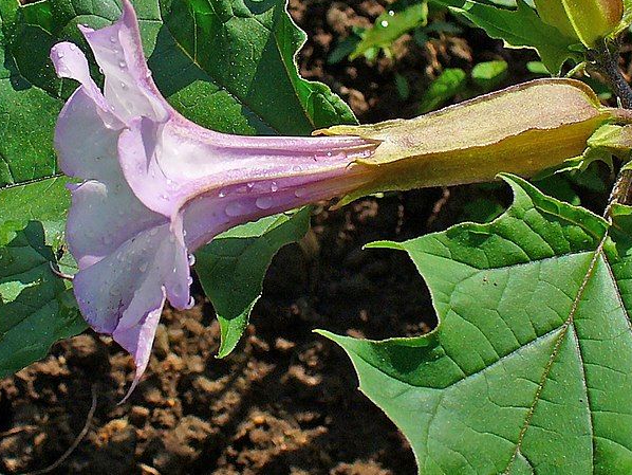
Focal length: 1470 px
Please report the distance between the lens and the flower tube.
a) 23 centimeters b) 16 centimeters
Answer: a) 23 centimeters
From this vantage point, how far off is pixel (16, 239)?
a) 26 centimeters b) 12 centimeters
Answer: a) 26 centimeters
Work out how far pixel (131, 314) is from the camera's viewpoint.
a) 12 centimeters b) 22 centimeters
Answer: b) 22 centimeters
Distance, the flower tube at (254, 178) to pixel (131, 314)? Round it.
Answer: 3 centimeters
